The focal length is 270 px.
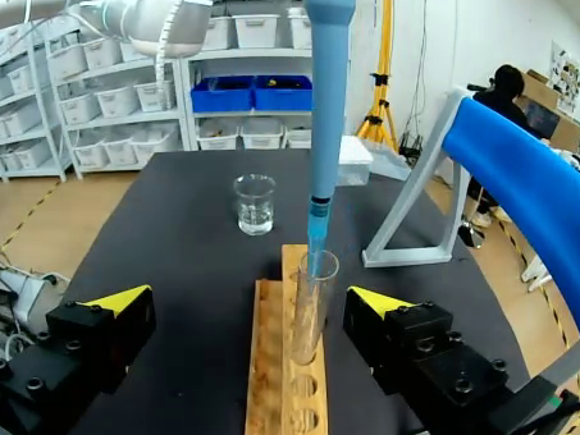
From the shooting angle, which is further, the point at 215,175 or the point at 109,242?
the point at 215,175

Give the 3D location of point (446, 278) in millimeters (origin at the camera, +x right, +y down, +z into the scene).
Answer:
(257, 102, 380)

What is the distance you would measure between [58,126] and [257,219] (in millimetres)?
2638

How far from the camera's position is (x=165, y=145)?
1.838 m

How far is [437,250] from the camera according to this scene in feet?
1.348

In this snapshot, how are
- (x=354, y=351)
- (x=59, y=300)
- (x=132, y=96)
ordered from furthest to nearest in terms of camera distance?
(x=132, y=96) > (x=59, y=300) > (x=354, y=351)

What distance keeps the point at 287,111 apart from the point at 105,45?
1.437m

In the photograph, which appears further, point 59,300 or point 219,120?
point 219,120

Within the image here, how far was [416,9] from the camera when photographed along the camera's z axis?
5.484 ft

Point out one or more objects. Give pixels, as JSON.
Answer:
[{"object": "clear test tube", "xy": [307, 312]}]

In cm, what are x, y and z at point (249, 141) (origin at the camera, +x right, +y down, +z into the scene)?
(-29.2, -55.3, 189.2)

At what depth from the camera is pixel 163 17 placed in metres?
0.230

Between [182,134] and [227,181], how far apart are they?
1506 millimetres

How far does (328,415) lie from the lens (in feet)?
0.756

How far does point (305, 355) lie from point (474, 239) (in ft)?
6.180

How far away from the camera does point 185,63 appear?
1472mm

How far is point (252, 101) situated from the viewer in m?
1.693

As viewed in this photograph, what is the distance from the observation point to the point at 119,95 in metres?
1.538
